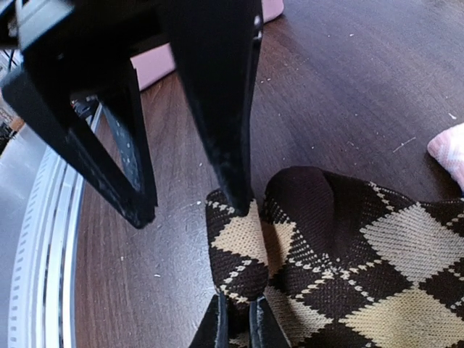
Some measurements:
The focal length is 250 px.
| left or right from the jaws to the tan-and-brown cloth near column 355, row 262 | right |
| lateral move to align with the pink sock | right: 0.102 metres |
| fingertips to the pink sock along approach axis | 0.026 metres |
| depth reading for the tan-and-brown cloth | 0.085 metres |
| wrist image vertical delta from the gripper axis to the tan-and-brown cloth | up: 0.020 metres |
